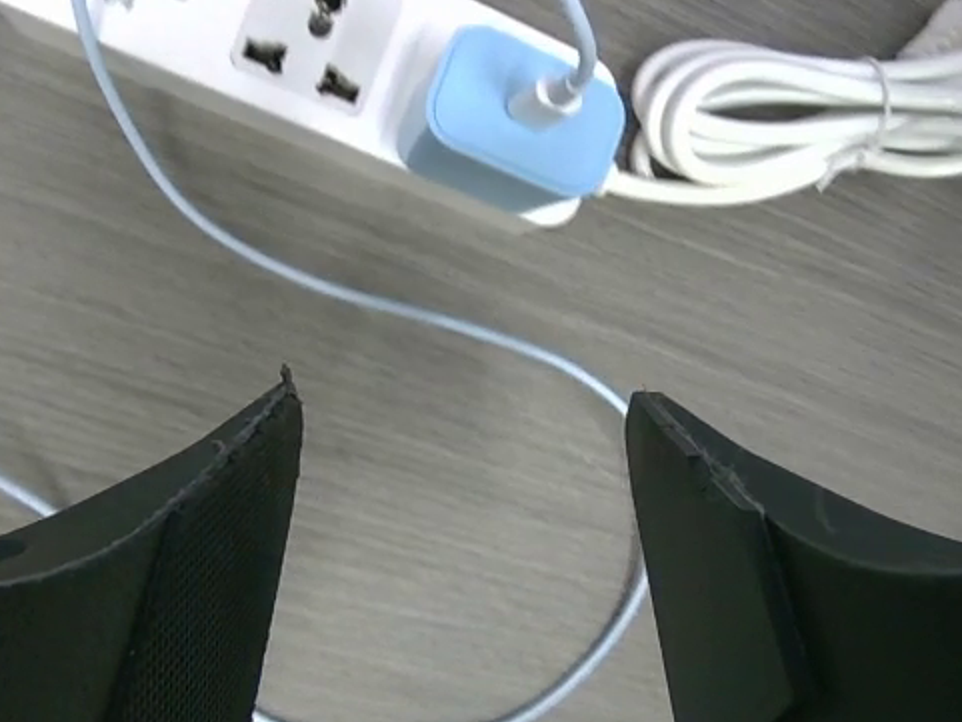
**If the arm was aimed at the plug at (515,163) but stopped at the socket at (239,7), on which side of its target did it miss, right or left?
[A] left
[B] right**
A

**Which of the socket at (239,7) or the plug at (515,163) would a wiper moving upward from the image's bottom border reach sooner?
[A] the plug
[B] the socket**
A

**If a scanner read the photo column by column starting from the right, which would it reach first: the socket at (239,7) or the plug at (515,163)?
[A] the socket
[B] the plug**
B

